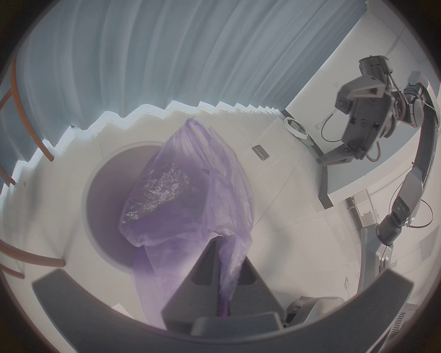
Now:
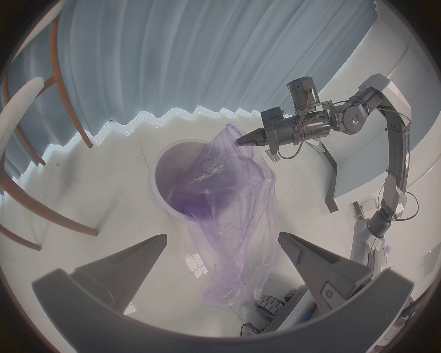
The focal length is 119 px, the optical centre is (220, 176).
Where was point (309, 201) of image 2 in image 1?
[303, 200]
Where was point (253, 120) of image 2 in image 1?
[237, 115]
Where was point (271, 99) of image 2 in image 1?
[256, 92]
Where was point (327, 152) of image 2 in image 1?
[316, 145]
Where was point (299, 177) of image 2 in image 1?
[290, 175]
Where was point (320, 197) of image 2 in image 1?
[313, 193]
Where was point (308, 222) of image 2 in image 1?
[303, 223]
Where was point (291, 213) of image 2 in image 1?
[285, 217]
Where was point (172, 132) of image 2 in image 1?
[140, 133]
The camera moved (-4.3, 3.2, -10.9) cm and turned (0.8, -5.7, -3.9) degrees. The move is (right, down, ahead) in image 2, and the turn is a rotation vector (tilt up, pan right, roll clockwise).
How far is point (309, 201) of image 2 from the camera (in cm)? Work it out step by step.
In image 1: (303, 200)
Lens distortion: too large to triangulate
Estimated depth ≈ 80.0 cm
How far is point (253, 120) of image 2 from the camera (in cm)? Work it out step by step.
In image 1: (237, 115)
Lens distortion: too large to triangulate
Estimated depth ≈ 105.0 cm
